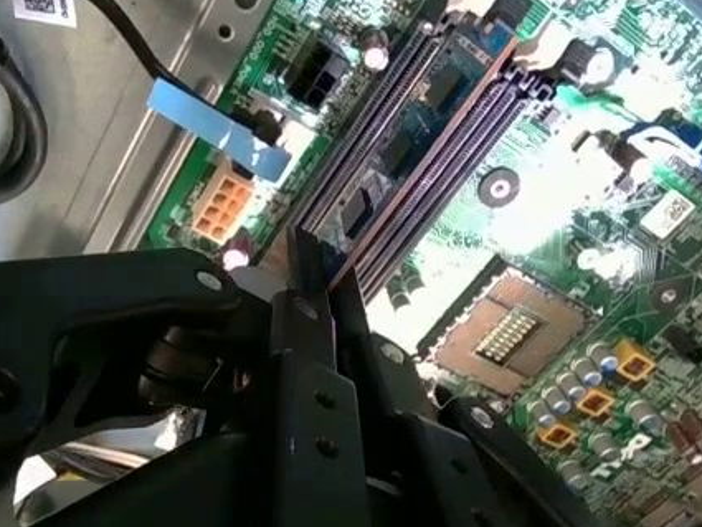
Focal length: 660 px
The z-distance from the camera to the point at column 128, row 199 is 18.4 centimetres.
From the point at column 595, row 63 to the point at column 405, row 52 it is 5.1 centimetres.
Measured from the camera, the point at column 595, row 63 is 17.6 centimetres away.
